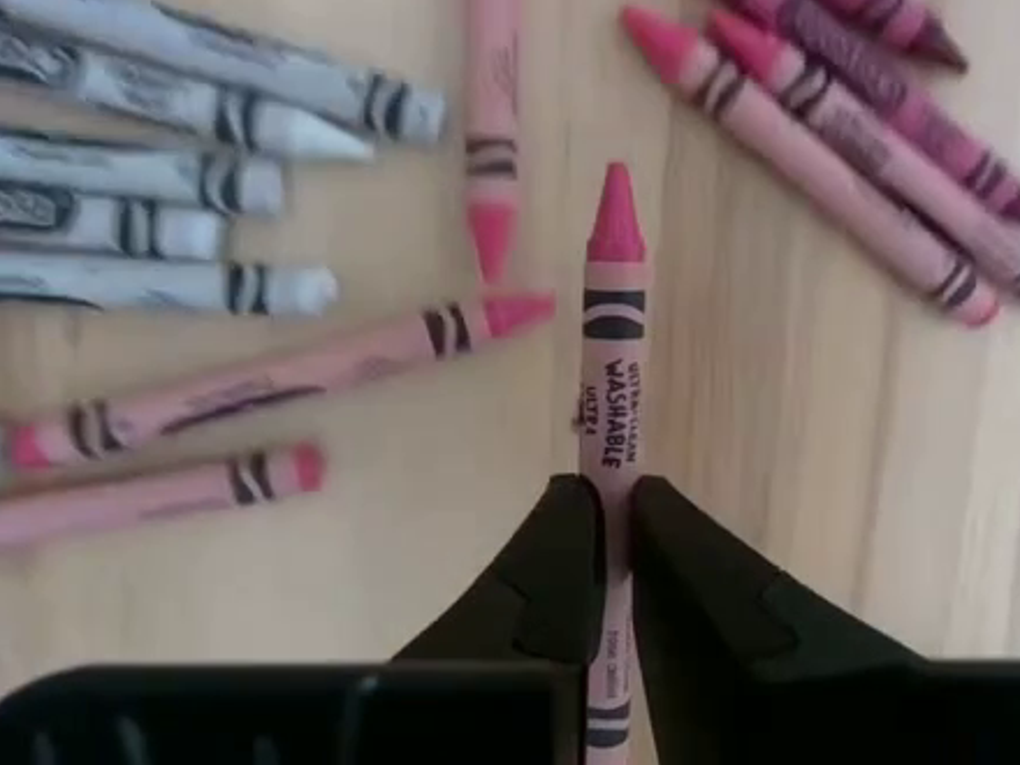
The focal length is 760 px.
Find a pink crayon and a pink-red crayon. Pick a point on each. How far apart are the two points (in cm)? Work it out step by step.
Pink crayon: pixel (103, 427), depth ≈ 12.3 cm
Pink-red crayon: pixel (705, 77), depth ≈ 12.9 cm
Offset in the image plane ≈ 11.7 cm
Depth offset = 12.9 - 12.3 = 0.6 cm
Total distance = √(offset in the image plane² + depth offset²) = √(11.7² + 0.6²) = 11.7 cm
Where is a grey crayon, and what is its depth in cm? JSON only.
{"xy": [314, 73], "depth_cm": 11.9}
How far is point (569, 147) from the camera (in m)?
0.134
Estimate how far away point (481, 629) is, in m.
0.063
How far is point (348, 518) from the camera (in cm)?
13.8
